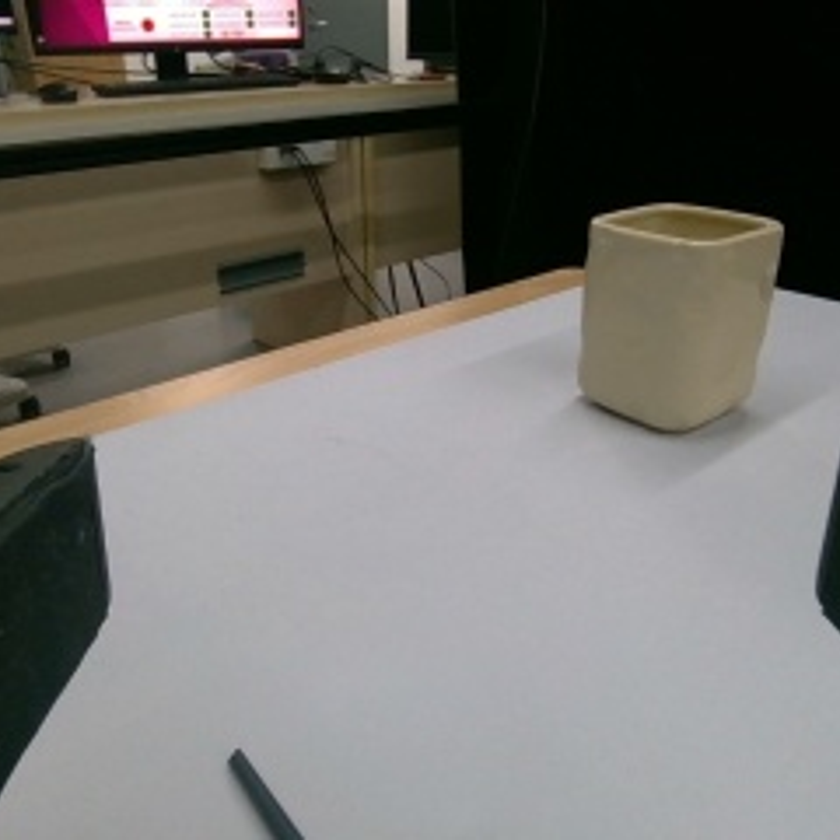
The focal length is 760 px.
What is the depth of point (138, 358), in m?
2.097
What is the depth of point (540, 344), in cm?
54.6
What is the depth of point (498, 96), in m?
1.358
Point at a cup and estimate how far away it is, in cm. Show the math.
Position in the image: (684, 316)
Endpoints: (583, 306), (763, 329)
Size in pixels = sqrt((763 - 583)^2 + (329 - 306)^2) = 181 px
Real size ≈ 9.6 cm
Depth = focal length * real size / size in pixels = 760 * 9.6 / 181 = 40.3 cm
